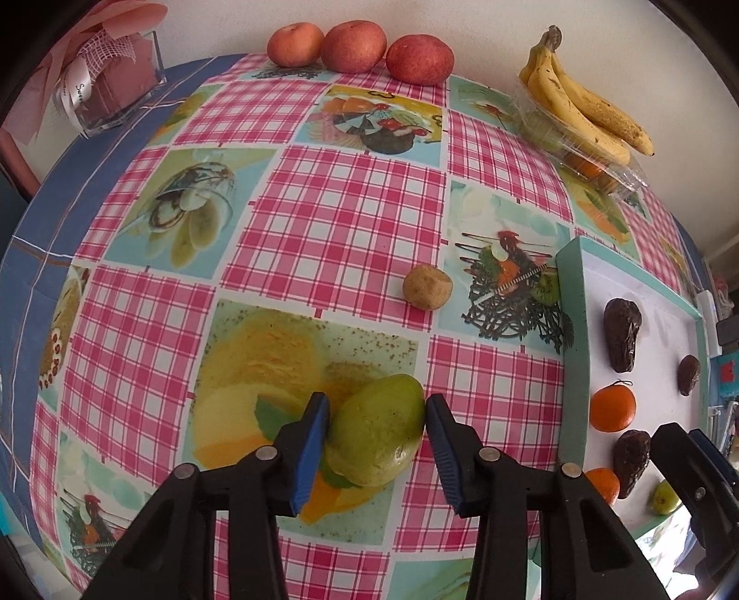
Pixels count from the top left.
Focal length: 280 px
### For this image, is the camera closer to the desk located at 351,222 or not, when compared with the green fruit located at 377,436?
No

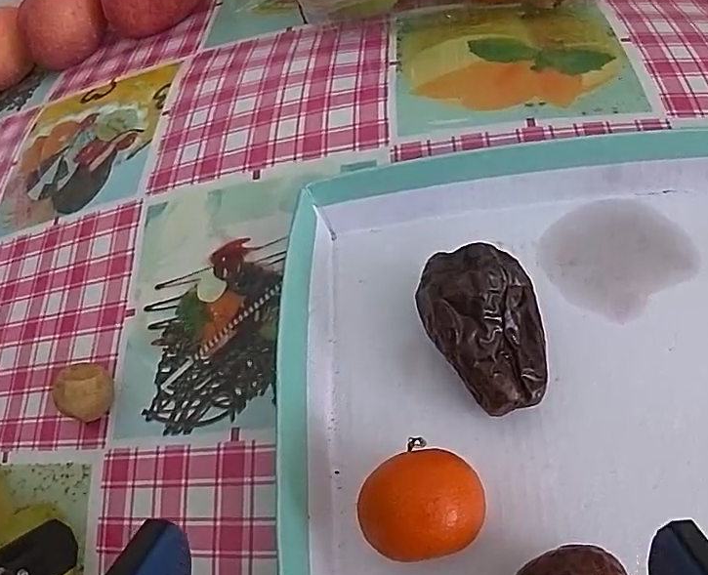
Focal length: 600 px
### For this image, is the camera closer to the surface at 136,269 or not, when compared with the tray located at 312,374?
No

